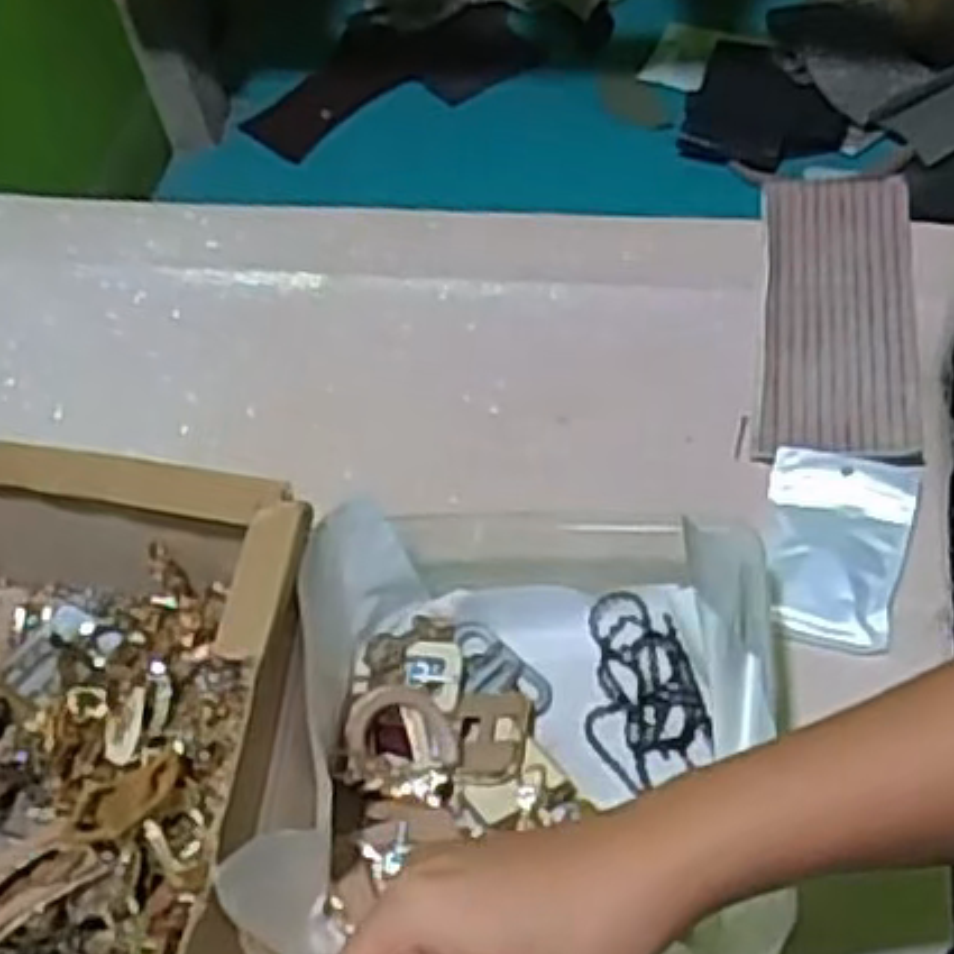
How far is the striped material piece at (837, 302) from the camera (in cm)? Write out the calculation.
Edge pixels: (837, 177), (837, 456)
True span ≈ 14.5 cm
Span in pixels = 456 − 177 = 279 px
Focal length ≈ 1400 px
Depth = focal length × true span ÷ span in pixels = 1400 × 14.5 ÷ 279 = 72.8 cm
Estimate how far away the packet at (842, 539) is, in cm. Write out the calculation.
Edge pixels: (842, 455), (842, 651)
True span ≈ 9.2 cm
Span in pixels = 651 − 455 = 196 px
Depth = focal length × true span ÷ span in pixels = 1400 × 9.2 ÷ 196 = 65.7 cm
